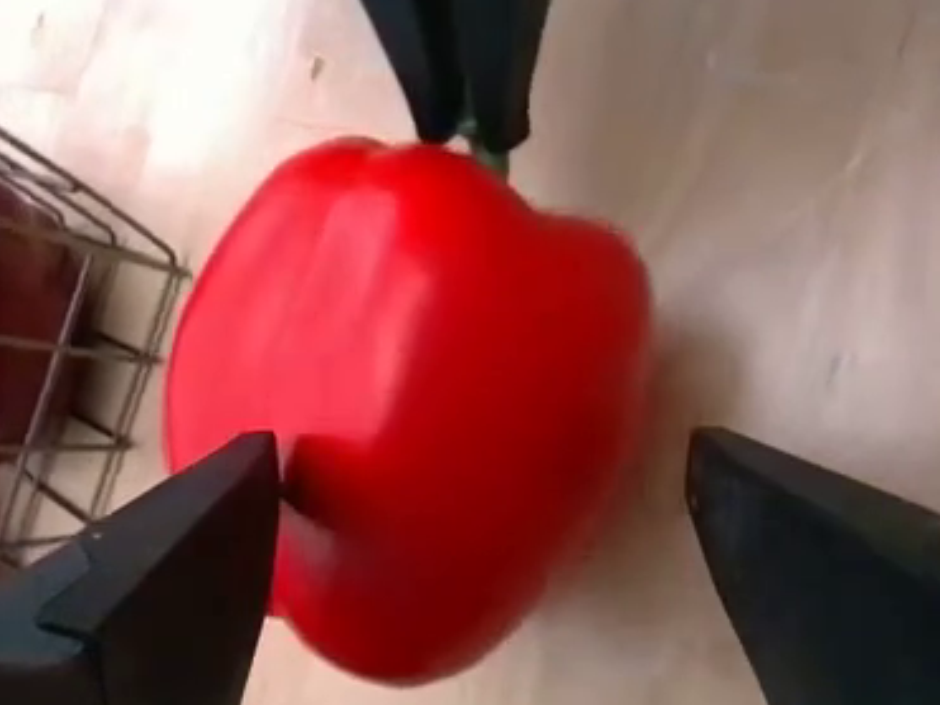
gripper translation to the pepper at (421, 399) = 0.8cm left, 1.1cm up and 0.1cm back
